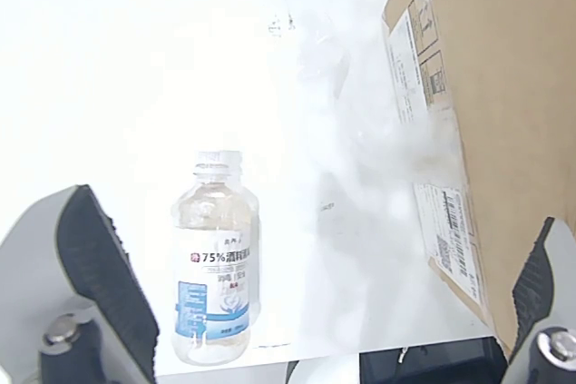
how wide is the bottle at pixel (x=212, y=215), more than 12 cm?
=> No.
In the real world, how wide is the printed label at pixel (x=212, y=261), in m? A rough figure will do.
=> Roughly 0.06 m.
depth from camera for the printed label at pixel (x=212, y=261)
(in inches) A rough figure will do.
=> About 14 in from the camera.
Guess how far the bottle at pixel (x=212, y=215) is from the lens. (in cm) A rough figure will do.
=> Depth: 35 cm.
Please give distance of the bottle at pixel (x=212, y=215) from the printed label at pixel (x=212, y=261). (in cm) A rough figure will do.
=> That's roughly 4 cm.
